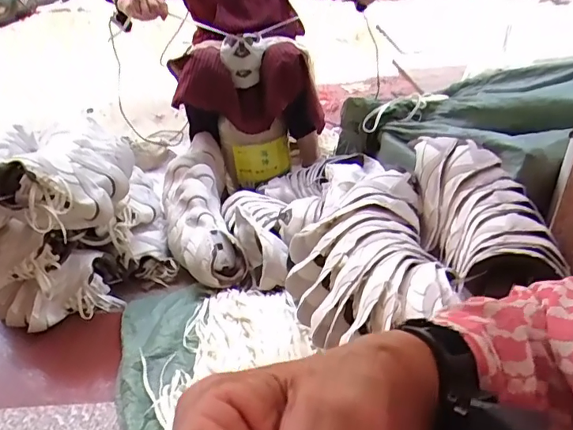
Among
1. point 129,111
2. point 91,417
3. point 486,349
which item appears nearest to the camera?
point 486,349

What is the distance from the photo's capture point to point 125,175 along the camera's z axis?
105.9 cm

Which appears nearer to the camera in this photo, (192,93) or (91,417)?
(91,417)

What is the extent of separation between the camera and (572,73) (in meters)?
1.431

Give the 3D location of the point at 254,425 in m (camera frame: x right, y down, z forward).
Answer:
(-0.010, 0.067, 0.154)

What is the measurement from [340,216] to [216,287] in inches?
15.16

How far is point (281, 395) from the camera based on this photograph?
16.2 centimetres

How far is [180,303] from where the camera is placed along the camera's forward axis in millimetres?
1102

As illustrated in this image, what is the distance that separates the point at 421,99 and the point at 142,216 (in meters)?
0.869

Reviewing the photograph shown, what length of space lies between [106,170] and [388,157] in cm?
69.4

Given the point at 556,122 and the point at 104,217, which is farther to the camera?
the point at 556,122

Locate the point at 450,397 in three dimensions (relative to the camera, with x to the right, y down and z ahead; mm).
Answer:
(82, 91, 240)

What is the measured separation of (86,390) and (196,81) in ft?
2.703

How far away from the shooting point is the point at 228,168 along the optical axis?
149.8 centimetres

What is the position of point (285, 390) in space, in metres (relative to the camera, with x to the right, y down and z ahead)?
(0.000, 0.059, 0.163)

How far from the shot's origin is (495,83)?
1.535 m

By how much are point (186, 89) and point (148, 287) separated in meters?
0.545

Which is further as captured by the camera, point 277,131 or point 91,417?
point 277,131

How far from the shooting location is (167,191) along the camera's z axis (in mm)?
1350

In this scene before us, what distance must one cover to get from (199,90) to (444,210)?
0.759m

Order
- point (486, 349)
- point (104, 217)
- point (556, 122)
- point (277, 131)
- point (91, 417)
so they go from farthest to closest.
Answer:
point (277, 131), point (556, 122), point (104, 217), point (91, 417), point (486, 349)

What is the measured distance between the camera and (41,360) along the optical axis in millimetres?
1120

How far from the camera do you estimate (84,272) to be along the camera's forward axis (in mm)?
1068
